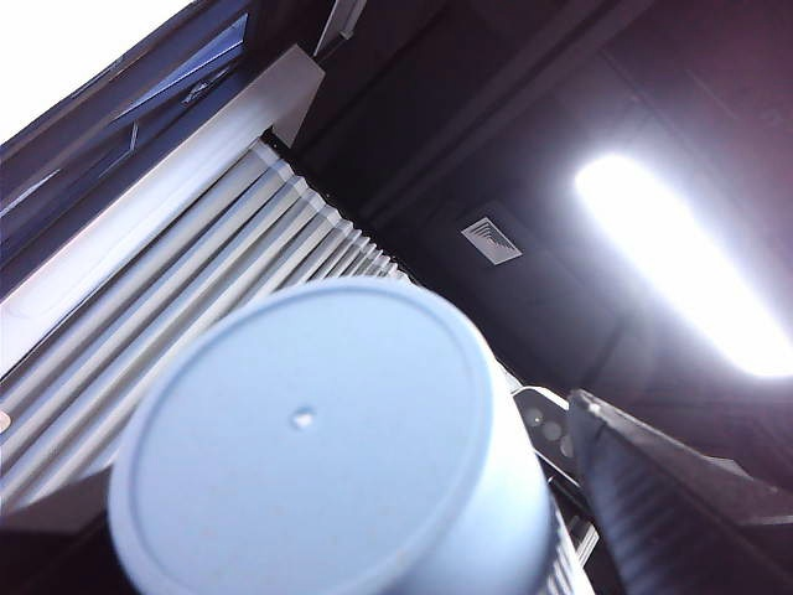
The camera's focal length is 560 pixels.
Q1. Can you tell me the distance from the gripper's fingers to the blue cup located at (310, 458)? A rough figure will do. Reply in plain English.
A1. The fingertips are 6 cm from the blue cup located at (310, 458).

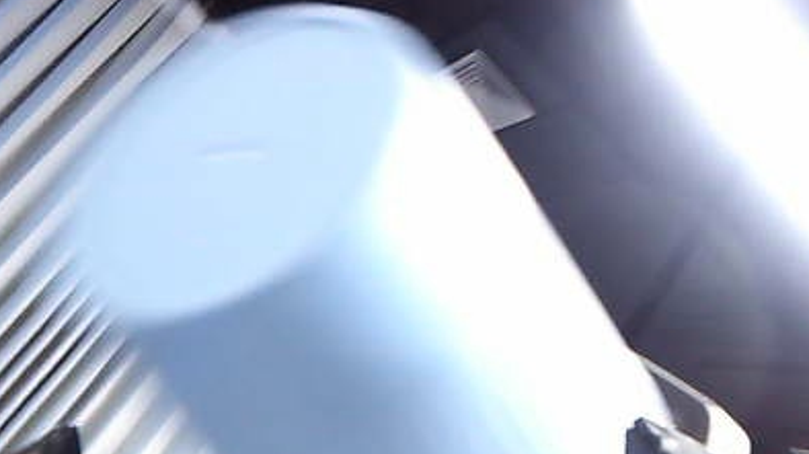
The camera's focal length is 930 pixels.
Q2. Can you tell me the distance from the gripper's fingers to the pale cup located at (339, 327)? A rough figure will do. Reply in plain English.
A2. The fingertips are 2 cm from the pale cup located at (339, 327).

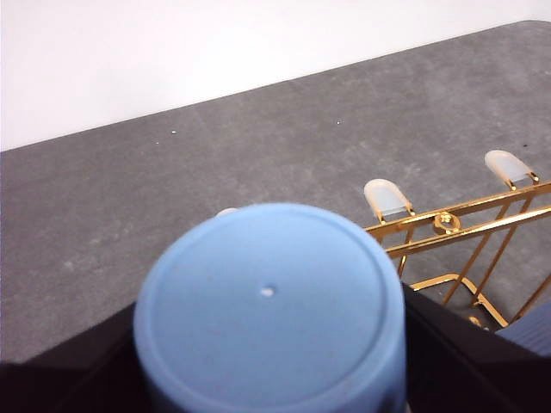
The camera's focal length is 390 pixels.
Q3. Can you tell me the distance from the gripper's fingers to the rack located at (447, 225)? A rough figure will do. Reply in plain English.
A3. The fingertips are 8 cm from the rack located at (447, 225).

